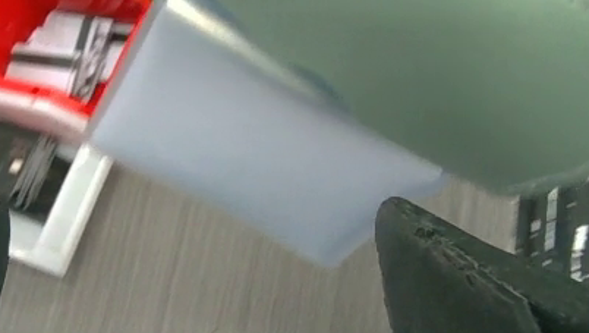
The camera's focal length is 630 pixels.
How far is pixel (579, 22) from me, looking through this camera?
approximately 4.6 inches
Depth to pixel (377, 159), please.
approximately 7.0 inches
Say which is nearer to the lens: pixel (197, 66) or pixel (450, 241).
pixel (450, 241)
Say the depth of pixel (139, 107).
approximately 7.1 inches
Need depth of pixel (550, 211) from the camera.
approximately 16.2 inches
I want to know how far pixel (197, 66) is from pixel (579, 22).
approximately 3.7 inches
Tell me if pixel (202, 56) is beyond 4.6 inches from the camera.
yes
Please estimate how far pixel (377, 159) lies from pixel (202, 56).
approximately 2.2 inches
